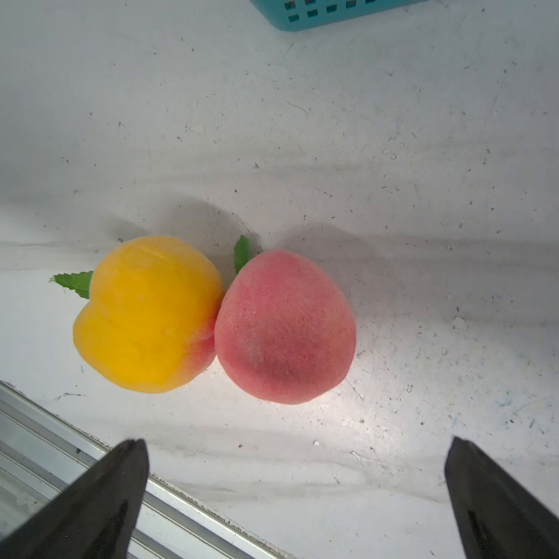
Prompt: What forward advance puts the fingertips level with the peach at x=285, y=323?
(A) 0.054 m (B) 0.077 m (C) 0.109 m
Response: (A)

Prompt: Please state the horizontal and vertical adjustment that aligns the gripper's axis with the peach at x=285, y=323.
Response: 0.007 m left, 0.009 m up

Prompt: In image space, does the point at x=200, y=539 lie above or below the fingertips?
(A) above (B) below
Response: (B)

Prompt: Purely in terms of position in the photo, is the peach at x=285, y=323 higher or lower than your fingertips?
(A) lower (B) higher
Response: (B)

